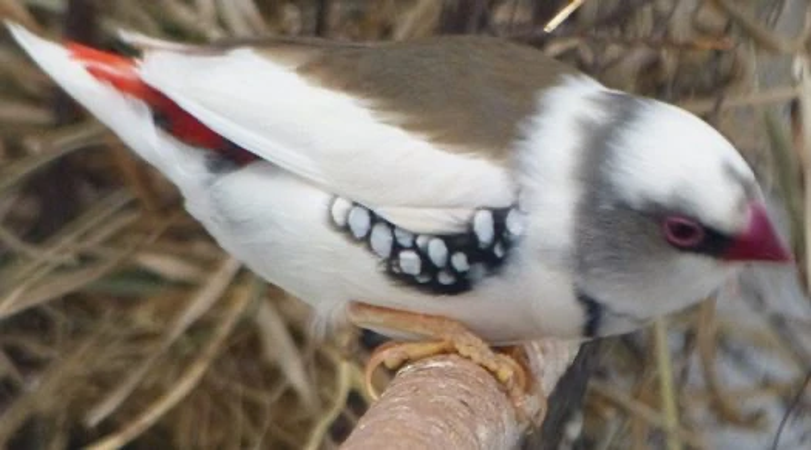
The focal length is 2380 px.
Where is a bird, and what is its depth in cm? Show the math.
Position in the image: (433, 184)
Edge pixels: (13, 36), (791, 259)
Apparent size = √((791 − 13)² + (259 − 36)²) = 809 px
Physical size ≈ 11.0 cm
Distance from the camera = focal length × physical size / apparent size = 2380 × 11.0 / 809 = 32.4 cm
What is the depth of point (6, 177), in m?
0.404
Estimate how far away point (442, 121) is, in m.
0.324
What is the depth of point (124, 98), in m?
0.343
